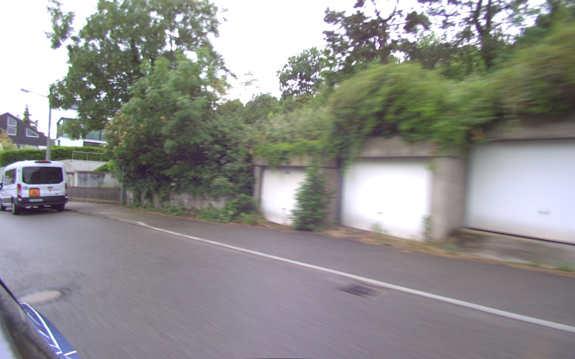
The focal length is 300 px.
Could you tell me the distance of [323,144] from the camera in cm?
904

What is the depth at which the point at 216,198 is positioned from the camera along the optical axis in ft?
37.8

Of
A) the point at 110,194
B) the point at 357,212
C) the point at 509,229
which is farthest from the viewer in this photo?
the point at 110,194

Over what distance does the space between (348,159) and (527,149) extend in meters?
4.22

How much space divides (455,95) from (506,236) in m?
3.28

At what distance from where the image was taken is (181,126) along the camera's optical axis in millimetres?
11481

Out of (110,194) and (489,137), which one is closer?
(489,137)

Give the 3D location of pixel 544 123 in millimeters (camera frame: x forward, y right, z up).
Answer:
(6199, 5415, 1107)

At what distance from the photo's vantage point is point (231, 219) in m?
10.8

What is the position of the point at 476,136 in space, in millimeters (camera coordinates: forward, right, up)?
(7172, 4649, 984)

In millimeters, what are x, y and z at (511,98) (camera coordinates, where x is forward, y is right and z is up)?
(6822, 5219, 1775)

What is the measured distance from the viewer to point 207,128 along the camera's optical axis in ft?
42.7

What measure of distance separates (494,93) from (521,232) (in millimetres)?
3066

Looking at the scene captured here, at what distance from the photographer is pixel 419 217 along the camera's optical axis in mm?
7476

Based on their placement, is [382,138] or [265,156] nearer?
[382,138]

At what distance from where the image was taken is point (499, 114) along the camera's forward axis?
6.68 m

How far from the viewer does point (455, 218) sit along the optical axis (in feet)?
23.3

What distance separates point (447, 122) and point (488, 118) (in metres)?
0.93

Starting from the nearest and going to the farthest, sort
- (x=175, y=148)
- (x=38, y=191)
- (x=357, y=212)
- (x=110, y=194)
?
(x=357, y=212), (x=175, y=148), (x=38, y=191), (x=110, y=194)

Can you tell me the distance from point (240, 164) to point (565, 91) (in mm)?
9225

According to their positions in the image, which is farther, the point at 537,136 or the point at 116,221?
the point at 116,221

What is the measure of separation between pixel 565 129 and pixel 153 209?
14556 millimetres

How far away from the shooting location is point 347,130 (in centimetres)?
893
